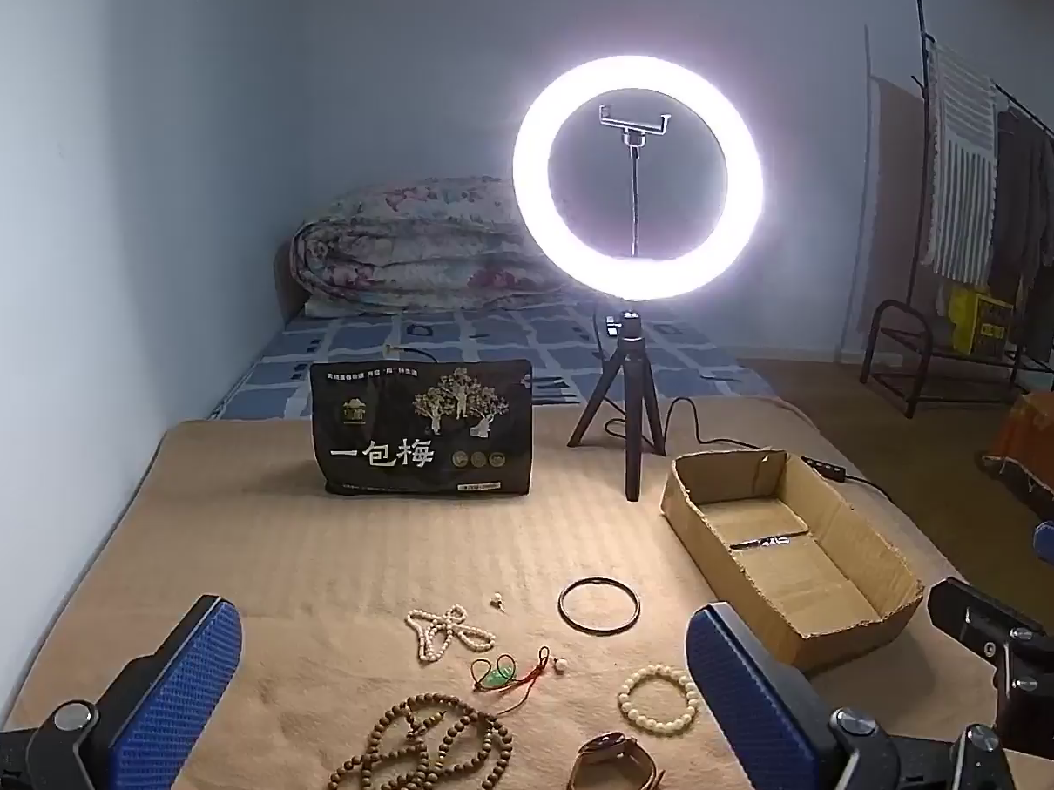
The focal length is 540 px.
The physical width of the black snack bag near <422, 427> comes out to 5.7 in.
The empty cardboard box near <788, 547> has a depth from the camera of 18.4 in.
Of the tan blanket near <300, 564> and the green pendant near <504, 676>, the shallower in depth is the green pendant.
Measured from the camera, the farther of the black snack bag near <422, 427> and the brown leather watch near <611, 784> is the black snack bag.
